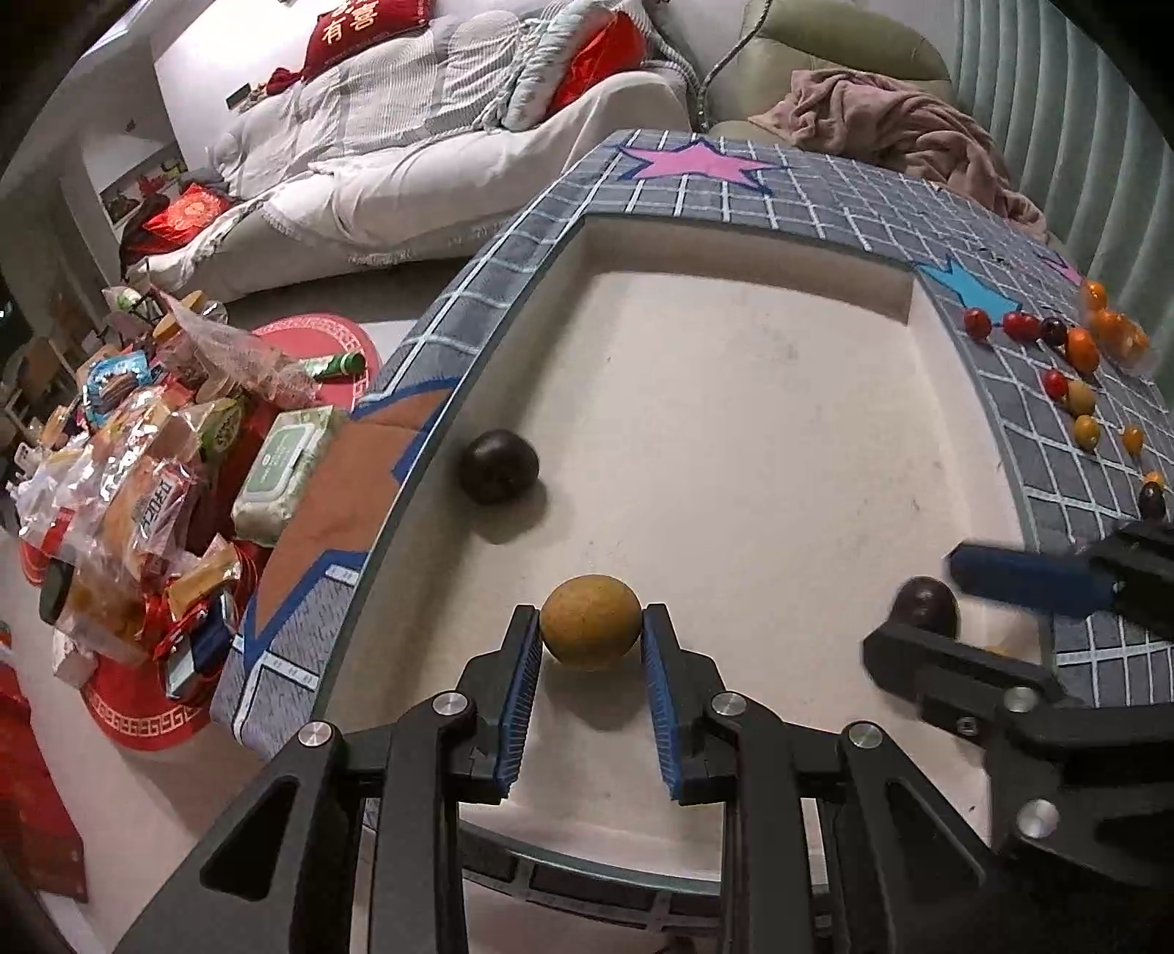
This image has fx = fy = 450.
the white tray distance to camera (cm)	17.6
the white sofa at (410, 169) vs the tan round fruit farther	white sofa
the tan round fruit_width (cm)	2.6
